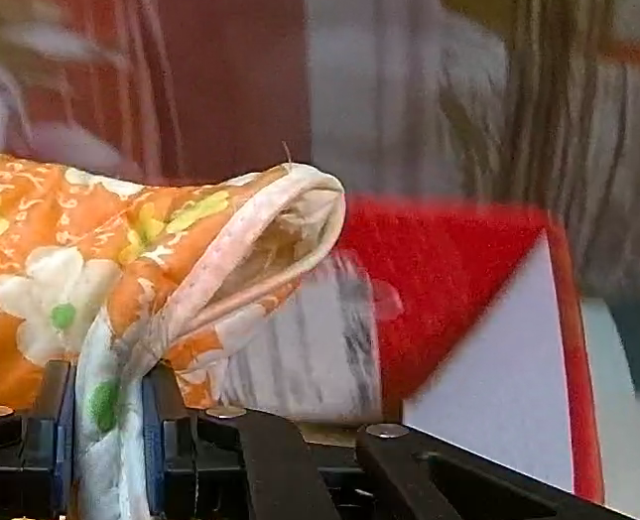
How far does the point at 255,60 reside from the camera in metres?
0.532

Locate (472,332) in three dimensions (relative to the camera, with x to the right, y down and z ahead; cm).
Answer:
(6.7, 3.1, 31.6)

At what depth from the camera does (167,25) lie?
52.4 centimetres

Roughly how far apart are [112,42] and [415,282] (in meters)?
0.351

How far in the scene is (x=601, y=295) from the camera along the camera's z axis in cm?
57.5

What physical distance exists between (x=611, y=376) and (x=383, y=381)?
15.5 centimetres

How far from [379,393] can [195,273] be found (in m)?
0.217

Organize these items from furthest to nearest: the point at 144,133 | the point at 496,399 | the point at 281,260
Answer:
the point at 144,133 → the point at 496,399 → the point at 281,260

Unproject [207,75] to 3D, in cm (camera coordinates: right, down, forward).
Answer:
(-8.2, -13.9, 54.6)

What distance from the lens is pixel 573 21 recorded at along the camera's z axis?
46.7 centimetres

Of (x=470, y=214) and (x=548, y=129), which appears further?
(x=548, y=129)

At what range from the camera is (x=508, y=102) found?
1.684 ft

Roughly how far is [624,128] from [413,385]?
0.281 m

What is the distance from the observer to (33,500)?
0.087 meters

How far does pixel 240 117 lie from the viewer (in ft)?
1.850

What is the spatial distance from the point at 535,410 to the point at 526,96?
327 mm

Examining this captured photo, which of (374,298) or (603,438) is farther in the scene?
(603,438)

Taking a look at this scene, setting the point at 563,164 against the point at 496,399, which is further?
the point at 563,164

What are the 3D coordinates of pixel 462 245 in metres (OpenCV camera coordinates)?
(0.058, -0.005, 0.294)

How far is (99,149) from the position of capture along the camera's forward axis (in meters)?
0.602

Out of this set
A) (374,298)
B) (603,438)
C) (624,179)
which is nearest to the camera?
(374,298)

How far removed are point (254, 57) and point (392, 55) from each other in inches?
4.01

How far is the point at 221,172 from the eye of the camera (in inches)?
23.55
